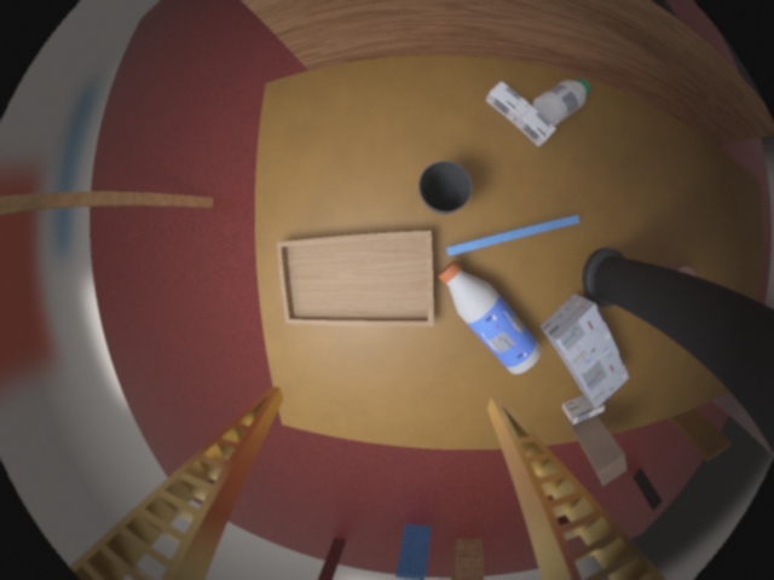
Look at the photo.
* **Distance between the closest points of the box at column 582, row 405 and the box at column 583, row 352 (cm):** 1.6
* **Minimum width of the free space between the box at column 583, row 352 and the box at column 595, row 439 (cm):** 4.0
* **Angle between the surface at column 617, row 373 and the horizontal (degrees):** 0
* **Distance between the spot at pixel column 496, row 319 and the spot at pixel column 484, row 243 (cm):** 10.1
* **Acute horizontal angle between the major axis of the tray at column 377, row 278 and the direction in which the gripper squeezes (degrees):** 5
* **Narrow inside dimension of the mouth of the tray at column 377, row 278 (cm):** 11.2
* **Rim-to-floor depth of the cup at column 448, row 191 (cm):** 7.7
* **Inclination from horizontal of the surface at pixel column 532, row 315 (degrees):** 0
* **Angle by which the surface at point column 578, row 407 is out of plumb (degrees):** 0
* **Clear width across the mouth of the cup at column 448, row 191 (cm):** 5.6
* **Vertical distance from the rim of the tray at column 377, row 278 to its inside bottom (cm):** 1.8
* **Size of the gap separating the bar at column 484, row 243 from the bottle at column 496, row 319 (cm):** 0.9
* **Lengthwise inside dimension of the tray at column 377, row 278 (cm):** 20.9
